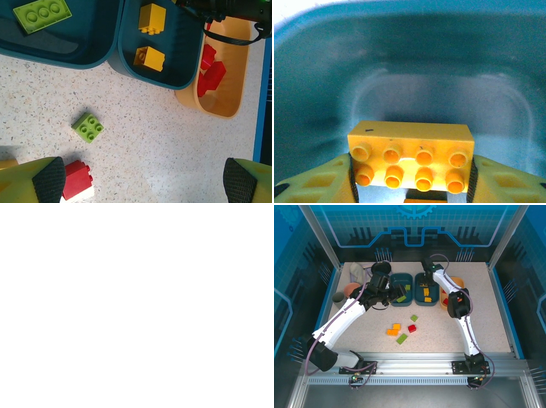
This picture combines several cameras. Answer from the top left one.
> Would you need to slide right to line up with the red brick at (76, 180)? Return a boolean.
False
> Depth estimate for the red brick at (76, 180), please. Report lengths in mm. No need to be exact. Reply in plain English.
It's roughly 287 mm from the lens.
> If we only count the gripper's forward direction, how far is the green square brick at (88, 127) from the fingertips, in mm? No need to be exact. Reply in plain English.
Around 182 mm to go.
